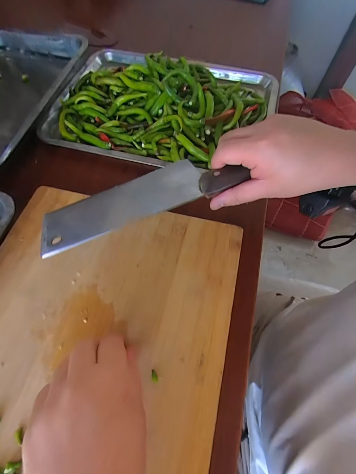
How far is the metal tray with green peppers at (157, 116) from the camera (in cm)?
41.9
